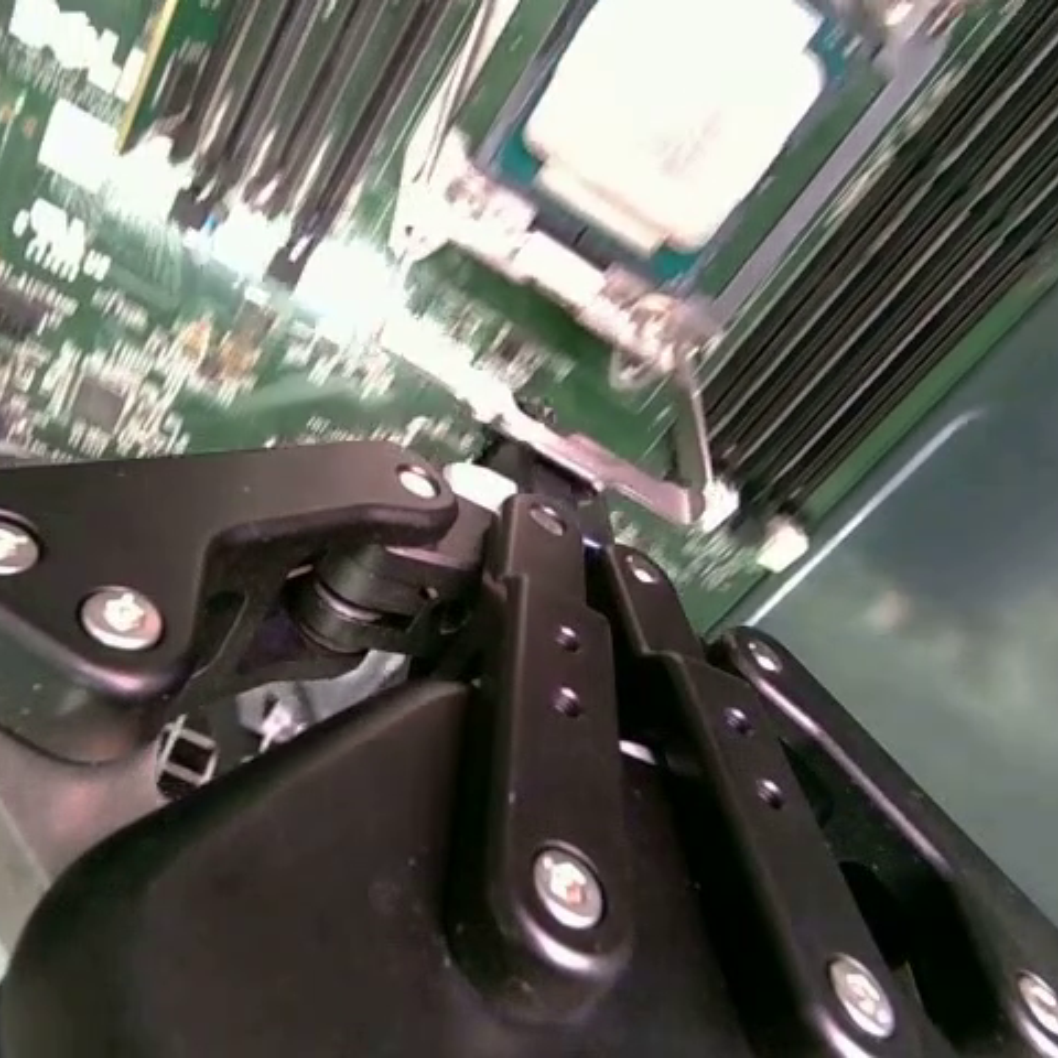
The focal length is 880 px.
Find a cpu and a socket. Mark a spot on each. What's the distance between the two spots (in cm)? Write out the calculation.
Cpu: pixel (671, 100), depth: about 16.0 cm
Socket: pixel (510, 245), depth: about 17.7 cm
Gap in the image plane: about 3.6 cm
Depth gap = 17.7 - 16.0 = 1.7 cm
Distance = sqrt(gap in the image plane^2 + depth gap^2) = sqrt(3.6^2 + 1.7^2) = 4.0 cm
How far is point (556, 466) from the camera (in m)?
0.15
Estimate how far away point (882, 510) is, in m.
0.20
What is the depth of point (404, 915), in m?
0.06
